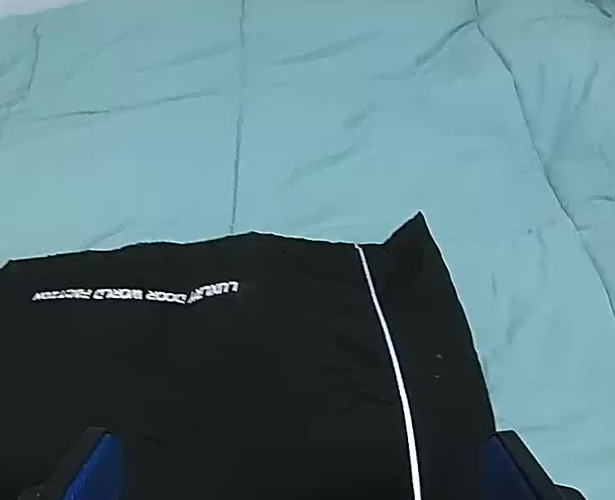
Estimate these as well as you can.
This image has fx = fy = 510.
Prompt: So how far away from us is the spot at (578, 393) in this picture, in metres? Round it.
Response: approx. 0.43 m

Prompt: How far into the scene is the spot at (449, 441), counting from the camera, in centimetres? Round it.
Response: approx. 30 cm

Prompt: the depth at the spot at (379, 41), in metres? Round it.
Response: approx. 0.77 m

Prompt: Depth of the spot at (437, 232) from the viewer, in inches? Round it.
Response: approx. 22 in

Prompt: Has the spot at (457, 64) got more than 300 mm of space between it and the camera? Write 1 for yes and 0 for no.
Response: 1

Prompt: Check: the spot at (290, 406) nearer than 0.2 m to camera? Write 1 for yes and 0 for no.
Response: 0

